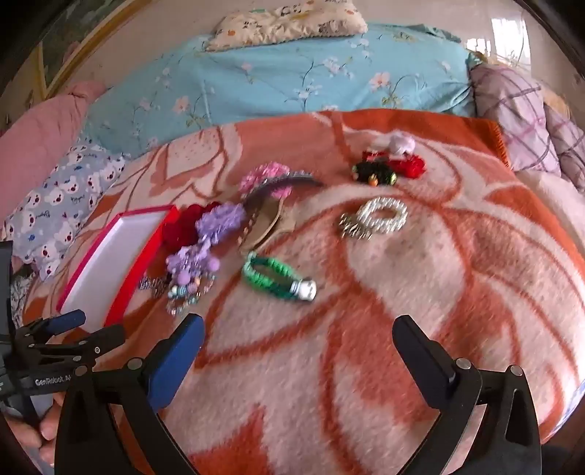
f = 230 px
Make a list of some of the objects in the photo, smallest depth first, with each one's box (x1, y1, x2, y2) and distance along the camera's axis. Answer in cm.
1. green beaded bracelet: [242, 252, 317, 301]; 21.4 cm
2. dark red scrunchie: [162, 202, 221, 254]; 36.8 cm

